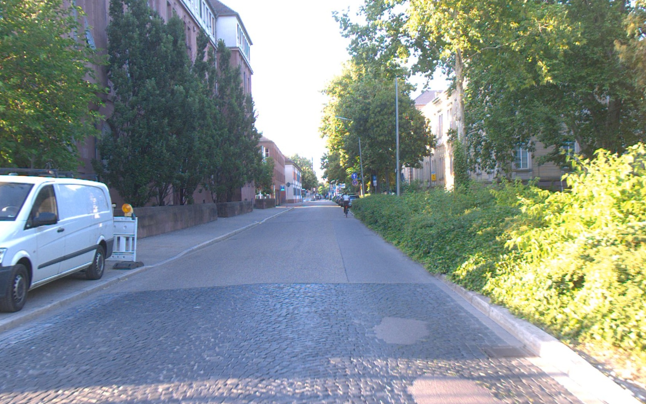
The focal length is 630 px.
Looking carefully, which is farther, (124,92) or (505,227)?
(124,92)

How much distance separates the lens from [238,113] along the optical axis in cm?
4836

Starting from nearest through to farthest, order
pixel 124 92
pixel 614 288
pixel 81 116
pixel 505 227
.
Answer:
1. pixel 614 288
2. pixel 505 227
3. pixel 81 116
4. pixel 124 92

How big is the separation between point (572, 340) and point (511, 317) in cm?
144

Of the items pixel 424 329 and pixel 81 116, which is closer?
pixel 424 329

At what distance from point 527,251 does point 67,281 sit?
7521mm

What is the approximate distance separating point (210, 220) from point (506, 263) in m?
29.4

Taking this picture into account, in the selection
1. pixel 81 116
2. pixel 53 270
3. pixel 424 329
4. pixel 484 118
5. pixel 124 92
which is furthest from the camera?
pixel 484 118

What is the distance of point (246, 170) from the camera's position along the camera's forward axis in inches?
2114

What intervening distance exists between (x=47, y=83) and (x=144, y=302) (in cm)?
526

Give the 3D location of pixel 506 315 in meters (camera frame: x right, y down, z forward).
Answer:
(2.32, 1.36, 7.99)

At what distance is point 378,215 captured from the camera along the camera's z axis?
92.6ft

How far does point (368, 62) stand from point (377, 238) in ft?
21.7

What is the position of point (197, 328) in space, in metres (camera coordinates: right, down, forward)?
(-1.63, 1.56, 8.26)

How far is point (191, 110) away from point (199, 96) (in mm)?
4592

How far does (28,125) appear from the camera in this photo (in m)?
12.3

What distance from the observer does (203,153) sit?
3101cm

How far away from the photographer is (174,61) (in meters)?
27.1

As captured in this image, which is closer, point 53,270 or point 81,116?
point 53,270

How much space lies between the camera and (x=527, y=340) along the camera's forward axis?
22.5ft

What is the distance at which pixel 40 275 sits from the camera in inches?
385

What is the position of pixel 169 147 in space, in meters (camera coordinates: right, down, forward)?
(-6.43, -2.18, 26.59)

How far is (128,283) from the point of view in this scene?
1328 centimetres
